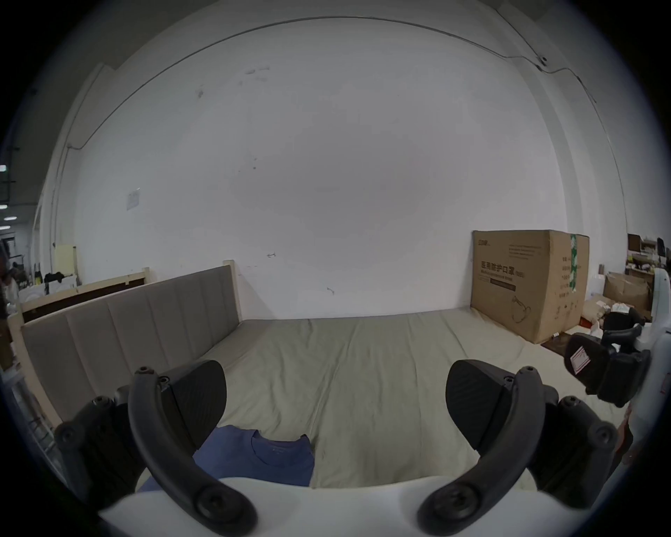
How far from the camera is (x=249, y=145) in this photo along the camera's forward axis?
3.386 feet

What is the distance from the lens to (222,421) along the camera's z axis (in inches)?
14.57

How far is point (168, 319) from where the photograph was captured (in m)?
0.550

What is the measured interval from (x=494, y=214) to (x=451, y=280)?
1.887 ft

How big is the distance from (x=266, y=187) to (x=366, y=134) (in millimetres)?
680

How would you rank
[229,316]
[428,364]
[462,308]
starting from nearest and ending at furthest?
1. [428,364]
2. [229,316]
3. [462,308]

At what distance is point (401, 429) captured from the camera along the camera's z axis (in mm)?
357

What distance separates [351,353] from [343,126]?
1227 mm

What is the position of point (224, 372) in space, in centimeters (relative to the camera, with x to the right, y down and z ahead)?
(-41.1, 38.2, 59.8)

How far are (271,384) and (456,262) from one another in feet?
3.923

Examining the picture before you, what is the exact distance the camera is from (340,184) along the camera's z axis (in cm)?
106.6

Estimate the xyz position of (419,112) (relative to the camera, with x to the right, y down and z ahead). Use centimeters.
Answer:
(55.1, -102.7, 96.0)

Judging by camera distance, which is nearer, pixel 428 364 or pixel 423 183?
pixel 428 364

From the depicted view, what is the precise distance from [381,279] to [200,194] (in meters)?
1.305

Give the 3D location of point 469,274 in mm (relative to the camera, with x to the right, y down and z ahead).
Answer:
(885, 37, 1122)

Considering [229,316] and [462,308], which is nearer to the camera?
[229,316]

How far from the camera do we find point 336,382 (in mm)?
570

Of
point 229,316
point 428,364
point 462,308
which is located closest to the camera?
point 428,364

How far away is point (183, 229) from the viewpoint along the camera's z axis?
1.109 metres

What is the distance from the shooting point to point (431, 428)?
1.116ft

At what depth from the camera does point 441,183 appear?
1.042 m

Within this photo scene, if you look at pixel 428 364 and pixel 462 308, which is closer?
pixel 428 364

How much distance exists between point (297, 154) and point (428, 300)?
3.927 feet
